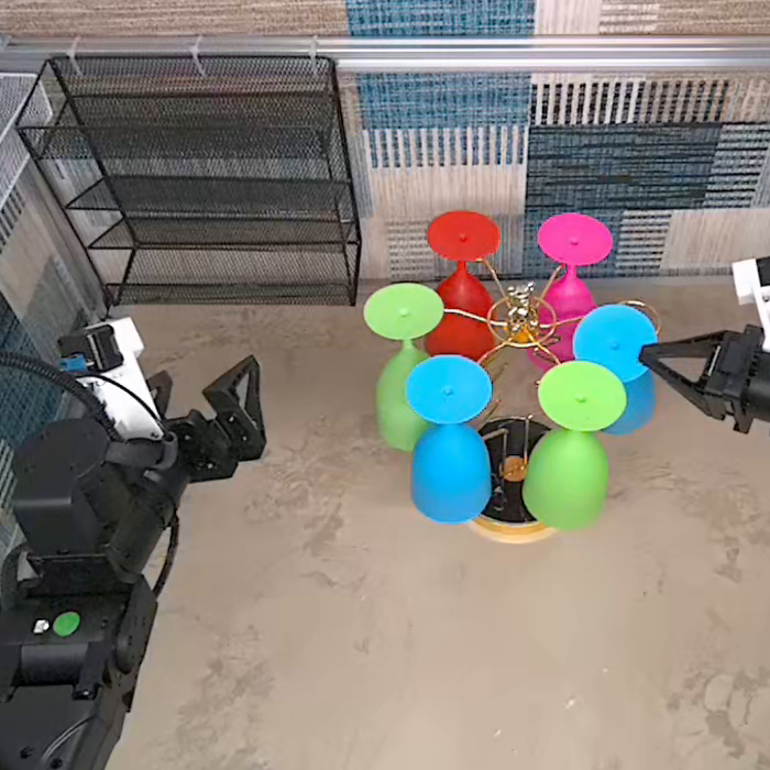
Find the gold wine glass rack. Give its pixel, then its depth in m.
(509, 442), 0.943 m
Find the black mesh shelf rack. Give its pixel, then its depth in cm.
(209, 180), 112.4 cm
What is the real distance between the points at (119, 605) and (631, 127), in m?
0.84
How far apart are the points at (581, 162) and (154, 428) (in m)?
0.70
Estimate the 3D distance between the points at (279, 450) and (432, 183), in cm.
41.1
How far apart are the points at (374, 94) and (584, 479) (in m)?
0.56
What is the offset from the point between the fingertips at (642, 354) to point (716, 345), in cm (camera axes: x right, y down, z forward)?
5.3, -0.7, -4.4
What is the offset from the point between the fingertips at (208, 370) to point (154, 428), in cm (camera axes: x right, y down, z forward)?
-1.1, 4.3, -9.2
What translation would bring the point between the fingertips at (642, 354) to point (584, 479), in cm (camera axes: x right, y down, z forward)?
-4.8, 11.5, 2.6
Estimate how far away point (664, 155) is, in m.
1.11
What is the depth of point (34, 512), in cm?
48.7
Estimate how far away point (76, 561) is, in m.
0.52
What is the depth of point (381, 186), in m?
1.14
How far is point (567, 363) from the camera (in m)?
0.74
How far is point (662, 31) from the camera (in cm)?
96.5
